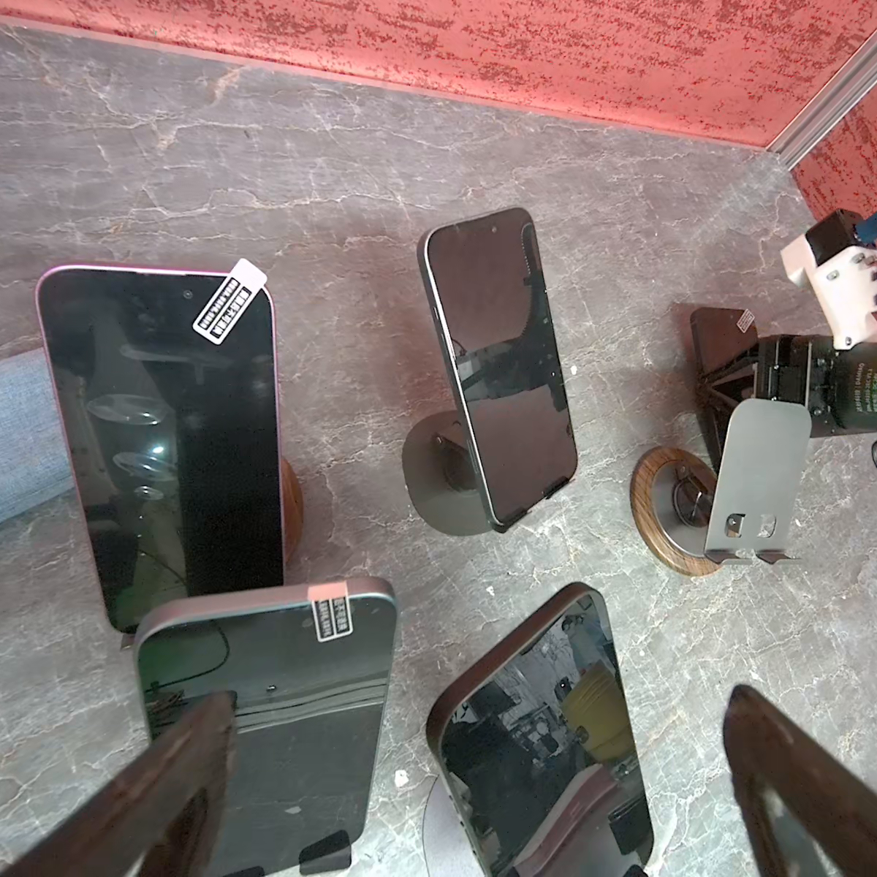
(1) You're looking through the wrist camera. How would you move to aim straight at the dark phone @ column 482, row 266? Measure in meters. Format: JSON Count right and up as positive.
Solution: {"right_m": 0.004, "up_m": 0.049}
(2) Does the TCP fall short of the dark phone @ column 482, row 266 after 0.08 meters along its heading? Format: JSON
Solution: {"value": true}
